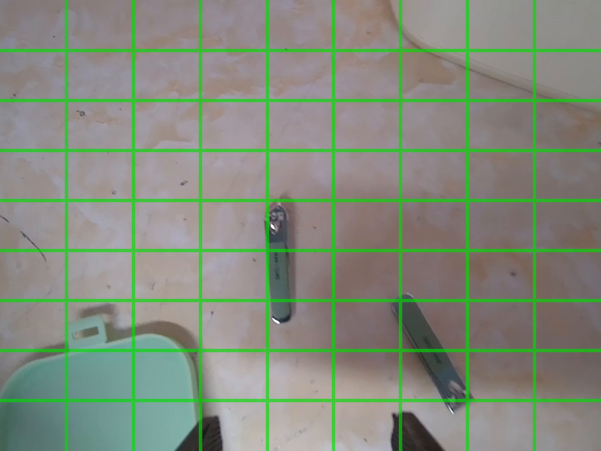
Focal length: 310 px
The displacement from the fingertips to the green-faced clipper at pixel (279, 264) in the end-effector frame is 0.5 inches left, 0.6 inches up and 3.5 inches forward.
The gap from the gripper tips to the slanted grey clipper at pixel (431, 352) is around 3.7 inches.
